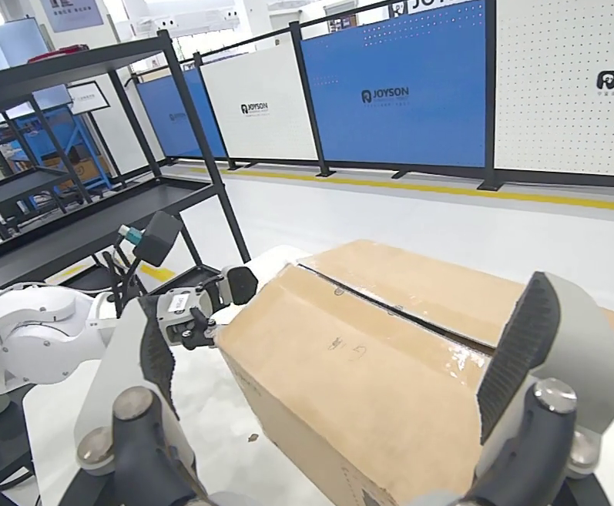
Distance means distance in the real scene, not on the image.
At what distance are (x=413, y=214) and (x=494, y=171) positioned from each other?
646 millimetres

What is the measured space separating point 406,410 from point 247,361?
0.510 ft

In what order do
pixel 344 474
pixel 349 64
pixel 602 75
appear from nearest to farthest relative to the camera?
pixel 344 474 → pixel 602 75 → pixel 349 64

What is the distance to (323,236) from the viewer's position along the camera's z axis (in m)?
2.24

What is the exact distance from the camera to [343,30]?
2444mm

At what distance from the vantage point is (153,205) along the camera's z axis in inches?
37.01

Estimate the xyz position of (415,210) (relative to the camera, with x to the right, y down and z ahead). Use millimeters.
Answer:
(652, -246, 2252)

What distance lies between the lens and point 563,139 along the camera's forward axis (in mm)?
1936

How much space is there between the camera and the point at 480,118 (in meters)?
2.17

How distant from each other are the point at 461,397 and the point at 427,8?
245.3cm

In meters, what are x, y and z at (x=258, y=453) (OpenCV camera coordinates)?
(-0.060, 0.240, 0.451)

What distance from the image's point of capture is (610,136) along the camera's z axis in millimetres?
1766

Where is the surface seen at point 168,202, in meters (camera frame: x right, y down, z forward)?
(-0.335, -0.117, 0.933)

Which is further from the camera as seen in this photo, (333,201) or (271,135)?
(271,135)

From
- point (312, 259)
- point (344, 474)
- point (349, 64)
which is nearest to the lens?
point (344, 474)

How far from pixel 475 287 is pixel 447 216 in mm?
1875

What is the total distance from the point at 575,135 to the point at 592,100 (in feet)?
0.65

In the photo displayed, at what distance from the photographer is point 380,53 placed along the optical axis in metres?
2.36

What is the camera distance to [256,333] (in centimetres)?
37.5

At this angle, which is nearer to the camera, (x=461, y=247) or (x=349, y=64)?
(x=461, y=247)

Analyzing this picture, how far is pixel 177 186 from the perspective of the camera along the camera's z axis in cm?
104.3

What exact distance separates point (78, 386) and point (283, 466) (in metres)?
0.41

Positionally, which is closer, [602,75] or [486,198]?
[602,75]
